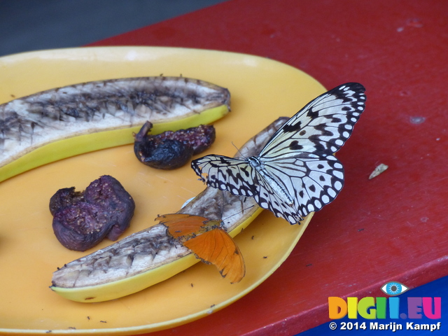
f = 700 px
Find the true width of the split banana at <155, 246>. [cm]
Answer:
2.9 centimetres.
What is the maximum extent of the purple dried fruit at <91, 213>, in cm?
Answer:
5.3 centimetres.
